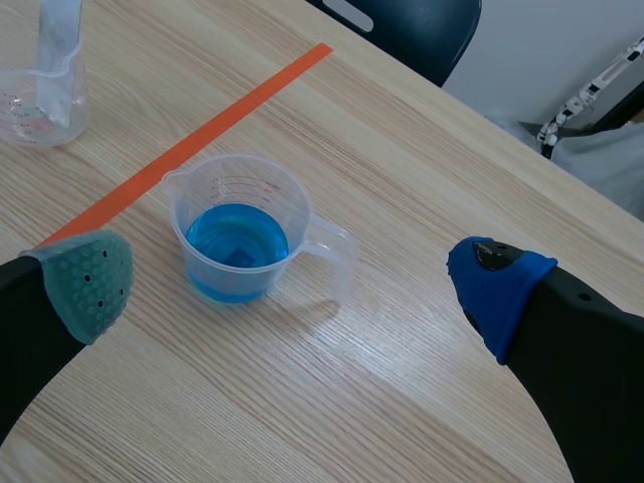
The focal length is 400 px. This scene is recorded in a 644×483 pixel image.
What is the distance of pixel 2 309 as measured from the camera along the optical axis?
7.2 centimetres

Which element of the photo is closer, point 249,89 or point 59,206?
point 59,206

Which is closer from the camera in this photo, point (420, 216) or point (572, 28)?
point (420, 216)

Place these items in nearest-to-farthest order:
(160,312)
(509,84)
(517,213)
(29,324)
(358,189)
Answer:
1. (29,324)
2. (160,312)
3. (358,189)
4. (517,213)
5. (509,84)

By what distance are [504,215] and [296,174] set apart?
25.3 cm

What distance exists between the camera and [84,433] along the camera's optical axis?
0.250 m

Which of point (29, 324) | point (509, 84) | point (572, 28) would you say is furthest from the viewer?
point (509, 84)

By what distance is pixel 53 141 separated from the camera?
1.105 feet

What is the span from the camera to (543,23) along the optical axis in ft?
4.517

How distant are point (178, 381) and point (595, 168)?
160.3 cm

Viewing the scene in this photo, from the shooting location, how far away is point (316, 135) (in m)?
0.440

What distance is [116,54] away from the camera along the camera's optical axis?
414 mm

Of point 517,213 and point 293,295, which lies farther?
point 517,213

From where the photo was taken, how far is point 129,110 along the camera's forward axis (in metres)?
0.384

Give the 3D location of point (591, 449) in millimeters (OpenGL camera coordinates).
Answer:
(48, -38, -70)

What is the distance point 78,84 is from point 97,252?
28.9 cm

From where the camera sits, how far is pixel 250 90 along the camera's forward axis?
1.462 feet

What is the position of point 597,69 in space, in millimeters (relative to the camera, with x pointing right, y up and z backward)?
(1053, 665, -1521)

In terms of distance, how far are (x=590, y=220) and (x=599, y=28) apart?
1304 mm

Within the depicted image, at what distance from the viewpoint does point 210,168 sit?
0.279m

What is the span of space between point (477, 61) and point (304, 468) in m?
1.614

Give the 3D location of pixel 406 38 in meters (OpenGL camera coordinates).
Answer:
(0.127, 0.329, -0.640)

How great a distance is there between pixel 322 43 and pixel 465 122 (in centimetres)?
22.0
